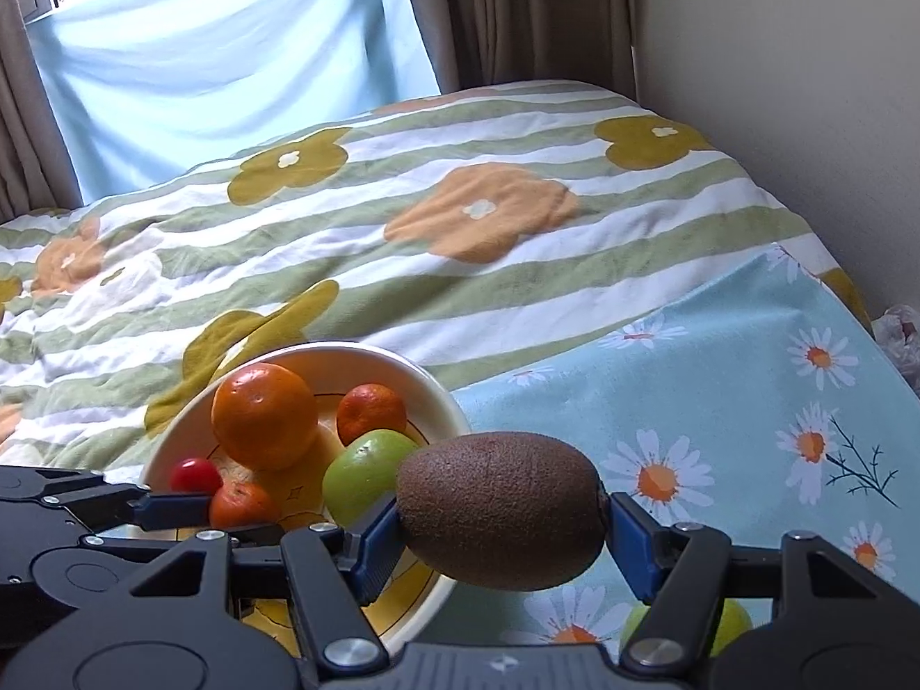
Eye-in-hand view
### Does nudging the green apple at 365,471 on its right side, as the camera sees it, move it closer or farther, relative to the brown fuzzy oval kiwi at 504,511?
Farther.

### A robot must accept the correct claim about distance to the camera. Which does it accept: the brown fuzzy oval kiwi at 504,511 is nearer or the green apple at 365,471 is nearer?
The brown fuzzy oval kiwi is nearer.

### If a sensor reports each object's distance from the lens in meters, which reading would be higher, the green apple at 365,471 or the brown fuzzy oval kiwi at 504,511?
The green apple.

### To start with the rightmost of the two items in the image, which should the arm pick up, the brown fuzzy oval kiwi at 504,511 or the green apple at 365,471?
The brown fuzzy oval kiwi.

